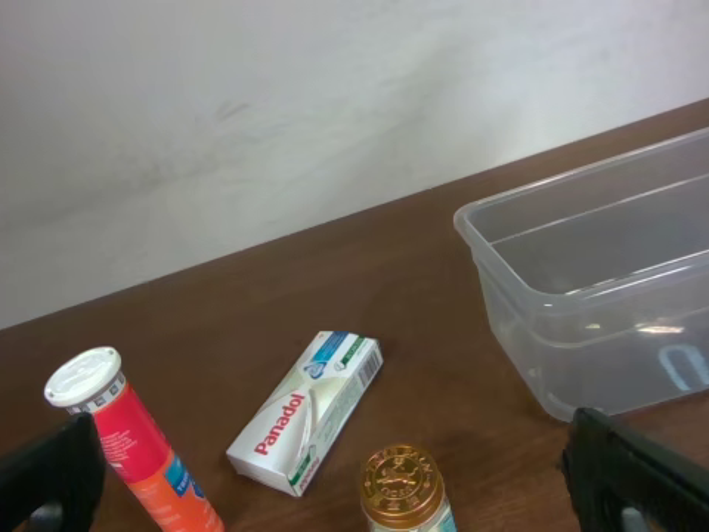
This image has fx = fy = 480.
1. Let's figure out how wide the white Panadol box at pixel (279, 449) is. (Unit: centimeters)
About 5.2 cm.
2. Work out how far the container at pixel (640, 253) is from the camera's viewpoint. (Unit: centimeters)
About 35.6 cm.
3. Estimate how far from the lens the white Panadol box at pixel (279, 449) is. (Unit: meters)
About 0.287 m.
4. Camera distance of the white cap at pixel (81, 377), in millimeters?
About 202 mm.
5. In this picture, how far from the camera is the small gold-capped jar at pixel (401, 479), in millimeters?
About 214 mm.
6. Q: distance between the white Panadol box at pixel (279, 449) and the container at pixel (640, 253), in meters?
About 0.295 m.
